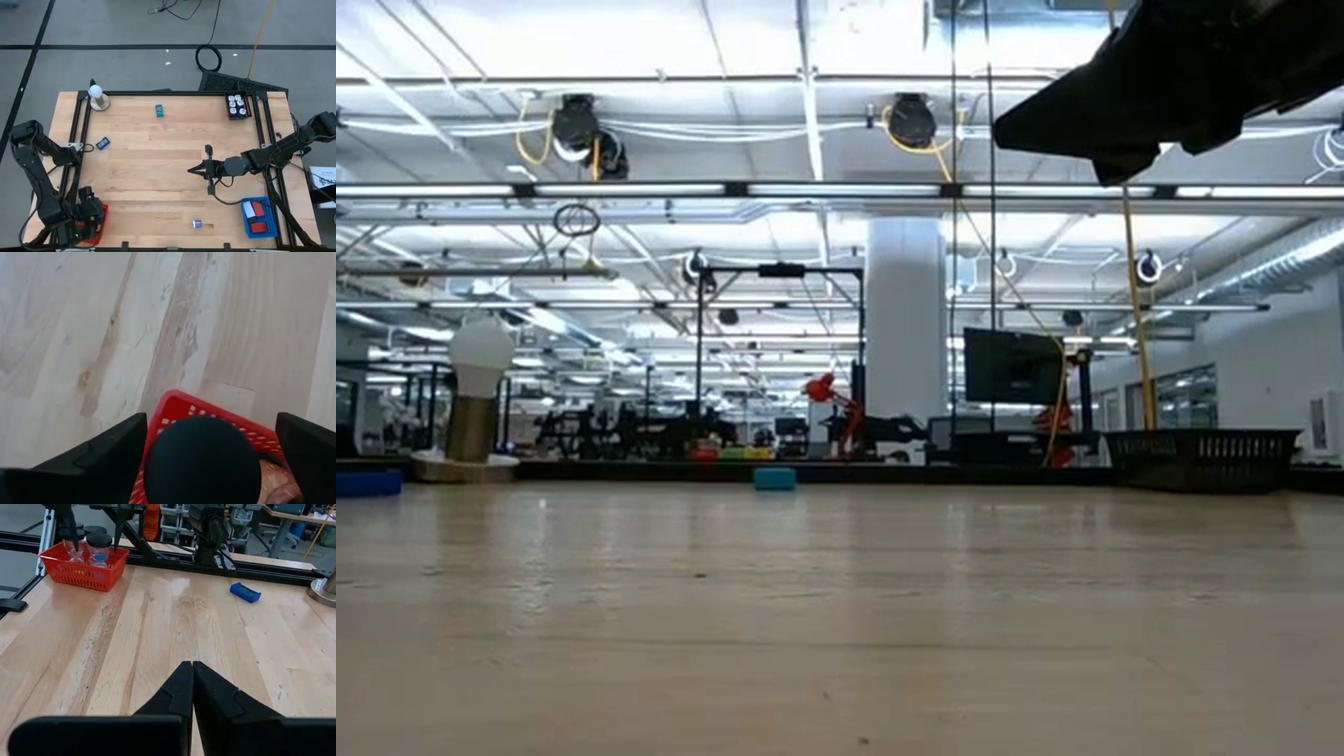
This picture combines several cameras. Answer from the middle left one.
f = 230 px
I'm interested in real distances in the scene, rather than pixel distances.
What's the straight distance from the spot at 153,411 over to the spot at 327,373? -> Estimated: 152 millimetres.
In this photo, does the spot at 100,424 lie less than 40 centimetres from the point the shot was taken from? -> Yes.
